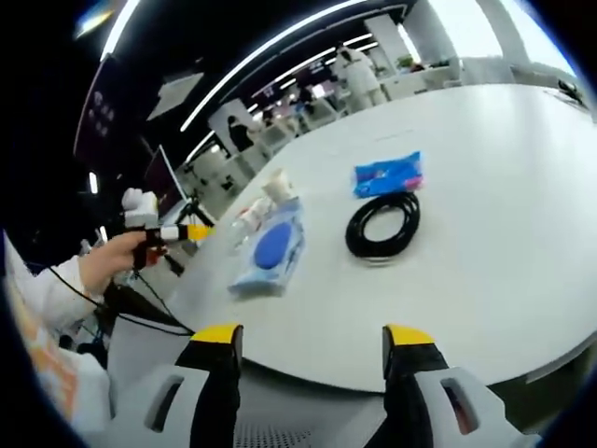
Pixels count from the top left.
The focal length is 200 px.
**Question:** Under 600 mm from the camera, the blue packet at pixel (x=388, y=175)? Answer yes or no.
**Answer:** Yes

**Question:** Under 200 mm from the camera, the pack at pixel (x=272, y=245)? Answer yes or no.
**Answer:** No

**Question:** Under 400 mm from the camera, point (x=299, y=333)? Answer yes or no.
**Answer:** Yes

